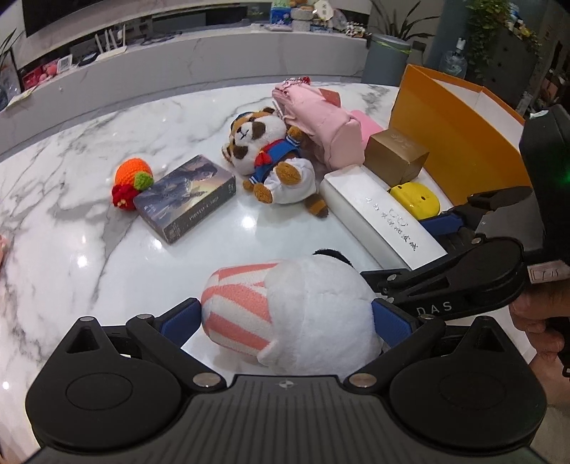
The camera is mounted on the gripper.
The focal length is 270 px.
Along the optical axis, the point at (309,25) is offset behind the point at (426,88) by 104.1 centimetres.
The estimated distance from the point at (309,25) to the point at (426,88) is 158.0 centimetres.
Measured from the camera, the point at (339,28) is 140.1 centimetres away.
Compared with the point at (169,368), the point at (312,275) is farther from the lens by 7.6 centimetres.
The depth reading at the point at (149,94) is 126.0 centimetres.
